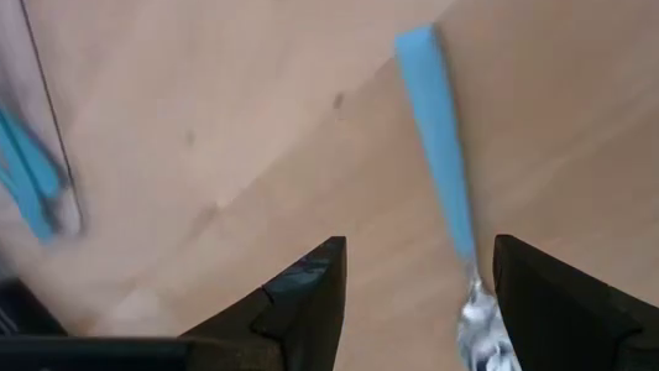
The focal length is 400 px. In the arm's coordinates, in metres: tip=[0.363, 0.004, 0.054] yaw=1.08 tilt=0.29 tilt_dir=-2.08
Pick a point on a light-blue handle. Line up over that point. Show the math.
Light-blue handle: at (419, 55)
Spot straight below the gripper: (444, 189)
Offset right in the image ≈ -0.011 m
Offset up in the image ≈ 0.051 m
Image right, in the arm's axes = (cos(yaw), sin(yaw)) = (cos(1.08), sin(1.08)) = (0.471, 0.882)
Image up, in the arm's axes = (-sin(yaw), cos(yaw)) = (-0.882, 0.471)
Move = offset right * image right + offset up * image up = -0.011 * (0.471, 0.882) + 0.051 * (-0.882, 0.471) = (-0.050, 0.014) m
New position = tip + move = (0.363, 0.004) + (-0.050, 0.014) = (0.313, 0.018) m
Distance to move = sqrt((-0.050)^2 + 0.014^2) = 0.052 m
Already lined up (within 0.02 m)? 0.052 >= 0.02, so no
